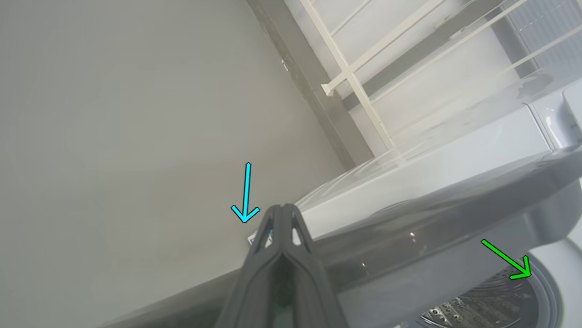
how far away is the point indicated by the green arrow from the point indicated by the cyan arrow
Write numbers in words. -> sixty centimetres
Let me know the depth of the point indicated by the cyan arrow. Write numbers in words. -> seventy-two centimetres
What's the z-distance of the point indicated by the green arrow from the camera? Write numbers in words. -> forty centimetres
